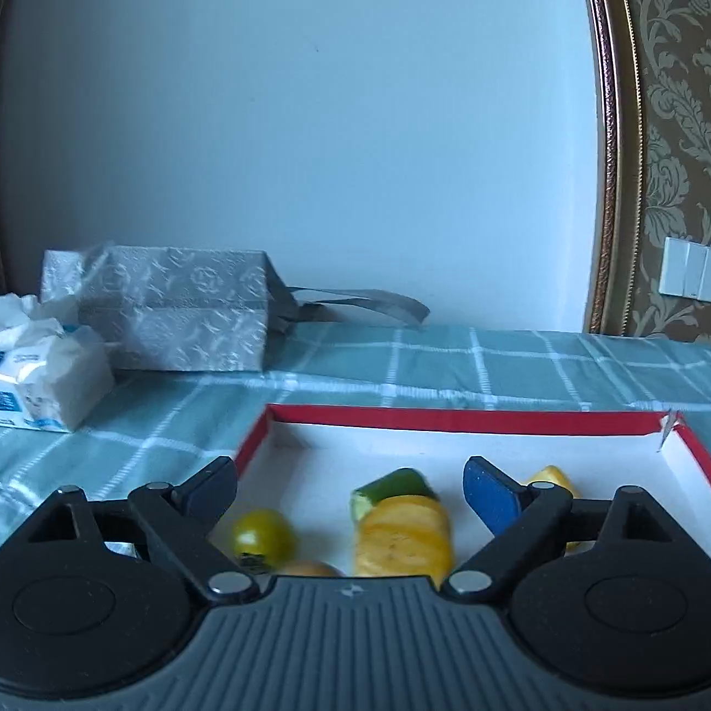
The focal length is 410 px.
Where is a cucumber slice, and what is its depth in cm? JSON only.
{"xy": [402, 482], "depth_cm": 20.8}
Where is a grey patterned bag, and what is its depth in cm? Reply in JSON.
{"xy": [168, 307], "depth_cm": 38.4}
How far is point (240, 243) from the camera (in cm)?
65.8
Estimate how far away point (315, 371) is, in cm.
39.9
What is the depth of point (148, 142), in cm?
59.8
